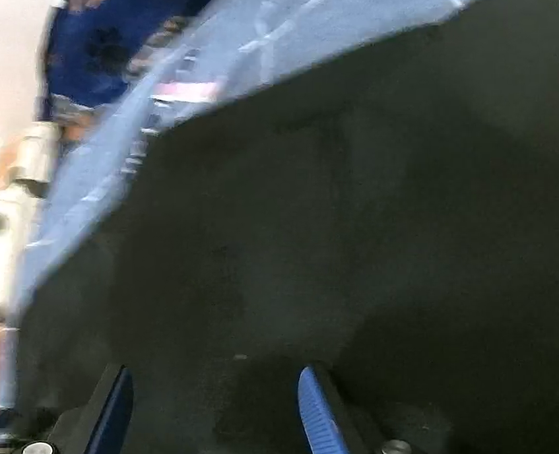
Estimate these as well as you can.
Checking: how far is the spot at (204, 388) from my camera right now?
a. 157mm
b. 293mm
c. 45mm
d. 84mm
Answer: a
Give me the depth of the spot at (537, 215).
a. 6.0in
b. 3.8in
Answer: b
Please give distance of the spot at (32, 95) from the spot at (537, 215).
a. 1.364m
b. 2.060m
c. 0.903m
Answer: c
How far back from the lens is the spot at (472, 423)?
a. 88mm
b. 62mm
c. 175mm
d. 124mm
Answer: a
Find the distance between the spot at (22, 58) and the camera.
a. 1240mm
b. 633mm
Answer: b
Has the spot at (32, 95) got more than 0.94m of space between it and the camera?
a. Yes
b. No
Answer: b
